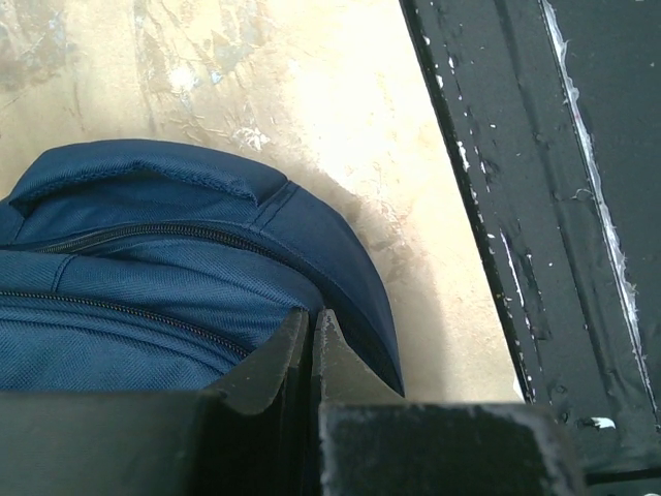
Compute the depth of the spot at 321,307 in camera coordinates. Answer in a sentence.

By my estimate, the spot at 321,307 is 14.0 cm from the camera.

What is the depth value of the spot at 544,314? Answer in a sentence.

The camera's distance to the spot at 544,314 comes out to 23.5 cm.

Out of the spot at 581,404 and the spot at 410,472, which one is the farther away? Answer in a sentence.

Of the spot at 581,404 and the spot at 410,472, the camera is farther from the spot at 581,404.

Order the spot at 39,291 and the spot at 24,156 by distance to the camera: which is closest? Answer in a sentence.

Of the spot at 24,156 and the spot at 39,291, the one nearer the lens is the spot at 39,291.

